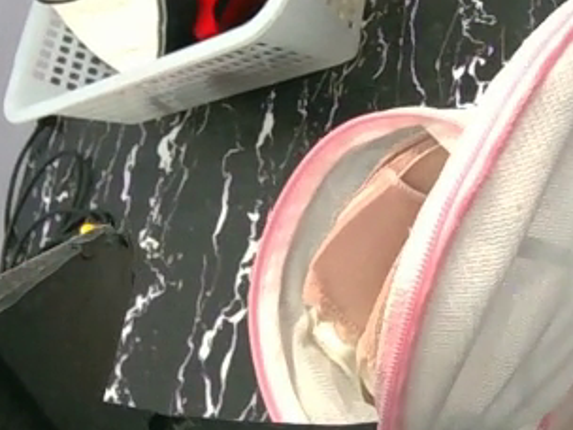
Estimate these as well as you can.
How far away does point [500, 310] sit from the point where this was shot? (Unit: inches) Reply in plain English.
The depth of point [500, 310] is 6.6 inches.
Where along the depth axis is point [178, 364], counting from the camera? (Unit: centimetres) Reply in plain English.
Point [178, 364] lies at roughly 60.4 centimetres from the camera.
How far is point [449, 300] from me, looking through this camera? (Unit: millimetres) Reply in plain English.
Point [449, 300] is at a depth of 160 millimetres.
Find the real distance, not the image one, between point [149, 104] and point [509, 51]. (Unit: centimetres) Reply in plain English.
Point [149, 104] and point [509, 51] are 31.3 centimetres apart.
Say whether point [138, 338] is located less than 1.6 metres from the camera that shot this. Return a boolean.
true
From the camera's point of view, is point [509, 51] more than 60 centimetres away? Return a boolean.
false
